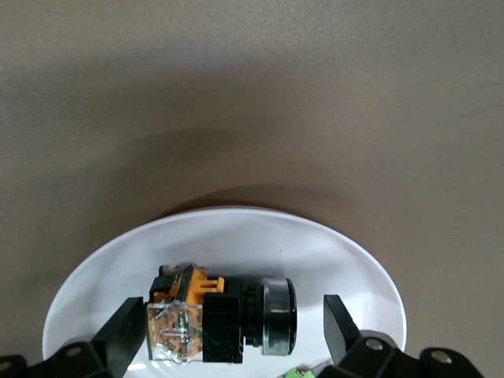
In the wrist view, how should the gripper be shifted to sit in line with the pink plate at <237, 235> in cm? Right by 0.3 centimetres / up by 4.0 centimetres.
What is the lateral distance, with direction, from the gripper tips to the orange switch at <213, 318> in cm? Left by 0.7 centimetres.
